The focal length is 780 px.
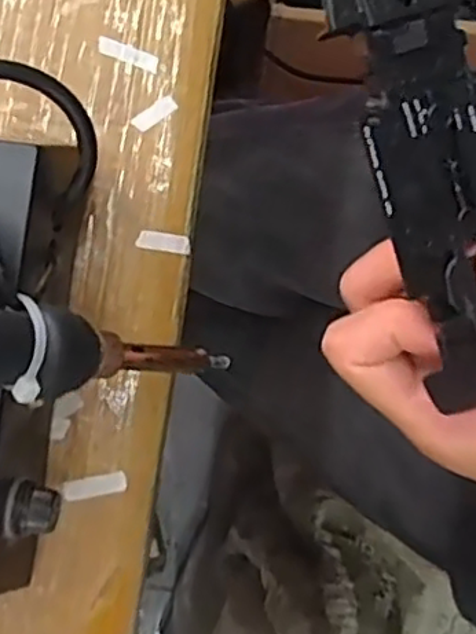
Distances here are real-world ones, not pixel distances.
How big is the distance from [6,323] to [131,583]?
0.389ft

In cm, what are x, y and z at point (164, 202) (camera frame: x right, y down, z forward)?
(-2.6, -4.0, 26.8)

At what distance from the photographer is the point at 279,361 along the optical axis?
51.3 centimetres

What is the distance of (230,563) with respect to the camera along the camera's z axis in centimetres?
82.6

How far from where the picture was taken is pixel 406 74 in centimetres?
20.7

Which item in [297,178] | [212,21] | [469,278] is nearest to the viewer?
[469,278]

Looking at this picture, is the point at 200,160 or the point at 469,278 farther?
the point at 200,160

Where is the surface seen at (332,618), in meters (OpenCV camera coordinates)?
(0.069, 0.221, 0.668)

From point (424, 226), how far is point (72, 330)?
99 mm

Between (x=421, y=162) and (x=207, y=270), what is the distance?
0.284m

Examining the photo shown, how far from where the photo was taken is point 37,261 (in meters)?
0.232

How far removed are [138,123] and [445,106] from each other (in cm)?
10.8

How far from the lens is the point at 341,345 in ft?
0.798

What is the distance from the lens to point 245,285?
1.625 feet

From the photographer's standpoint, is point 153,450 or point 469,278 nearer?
point 469,278

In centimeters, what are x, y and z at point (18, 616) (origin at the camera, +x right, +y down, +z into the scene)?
(-7.0, 9.1, 26.8)

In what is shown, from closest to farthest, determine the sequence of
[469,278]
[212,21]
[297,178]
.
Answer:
[469,278] < [212,21] < [297,178]

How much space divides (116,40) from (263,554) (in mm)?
578

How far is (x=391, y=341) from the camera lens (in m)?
0.237

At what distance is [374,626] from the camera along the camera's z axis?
2.328 ft

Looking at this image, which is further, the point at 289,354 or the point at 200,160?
the point at 289,354

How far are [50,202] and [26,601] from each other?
127mm

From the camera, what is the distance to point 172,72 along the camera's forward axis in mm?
266
